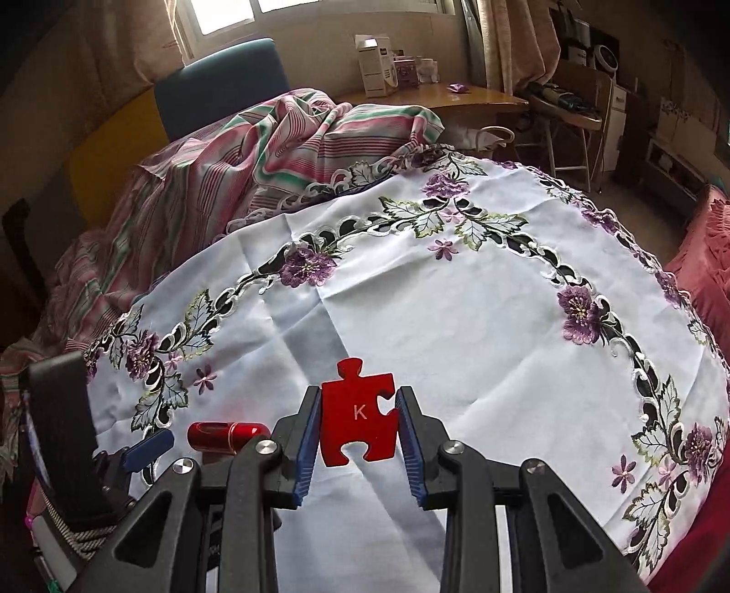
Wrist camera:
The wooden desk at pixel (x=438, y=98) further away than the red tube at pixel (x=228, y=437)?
Yes
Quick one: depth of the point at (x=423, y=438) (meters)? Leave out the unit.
0.084
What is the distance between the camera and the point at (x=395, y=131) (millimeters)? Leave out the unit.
351
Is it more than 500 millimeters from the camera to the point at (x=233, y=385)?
No
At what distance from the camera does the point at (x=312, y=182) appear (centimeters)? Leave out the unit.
35.6
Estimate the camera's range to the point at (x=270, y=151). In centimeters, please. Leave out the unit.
34.1
